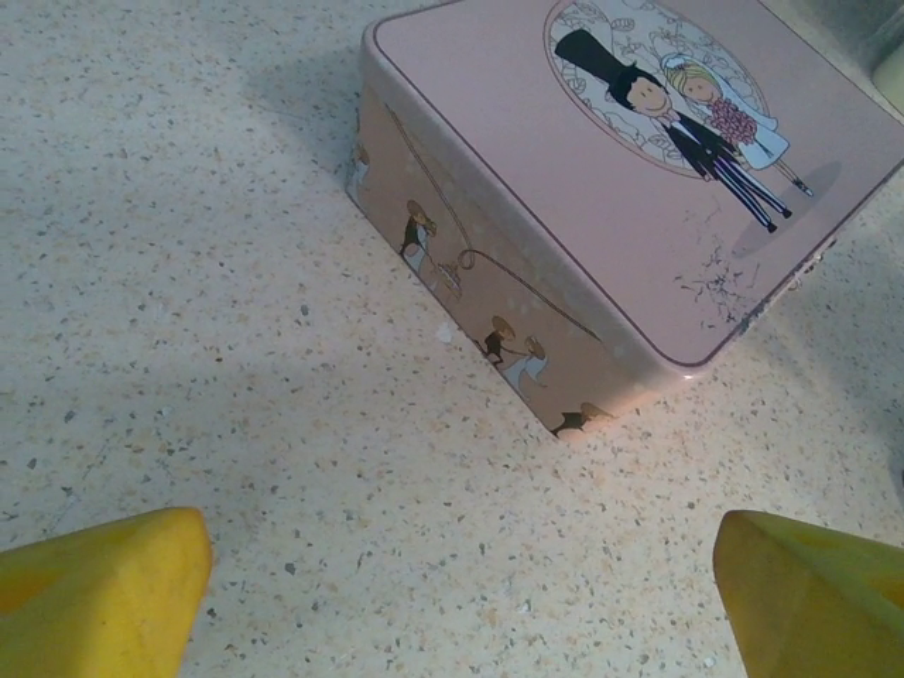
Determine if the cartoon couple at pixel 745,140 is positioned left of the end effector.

Nope

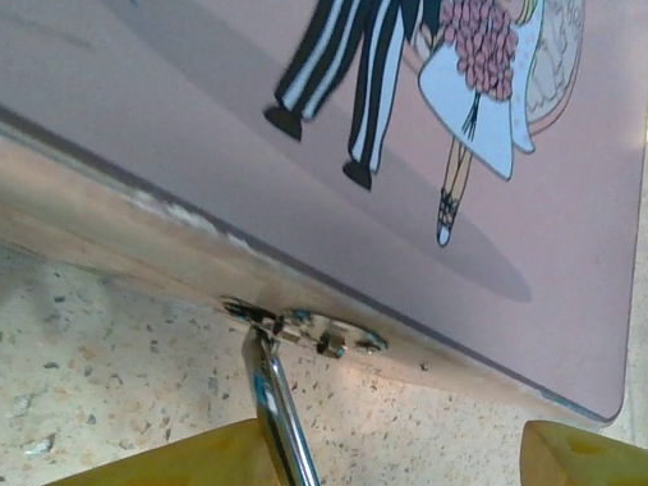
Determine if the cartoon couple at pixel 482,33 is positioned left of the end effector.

Nope

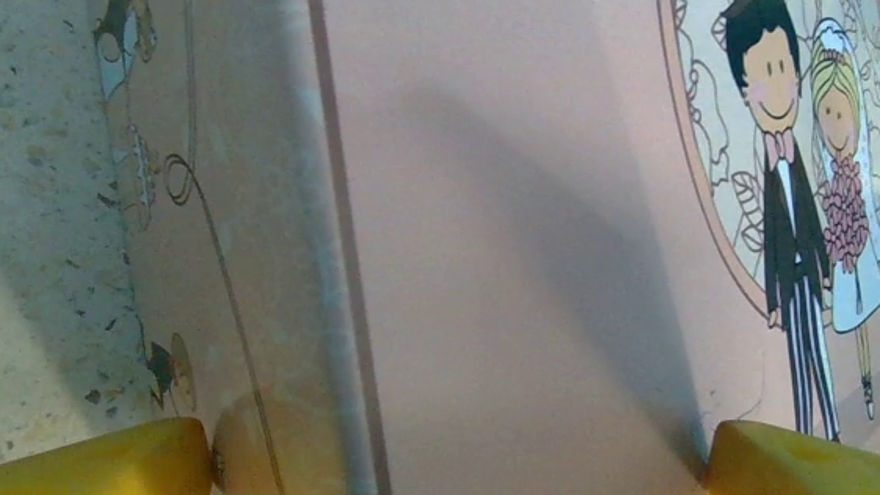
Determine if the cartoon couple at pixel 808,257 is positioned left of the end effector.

Nope

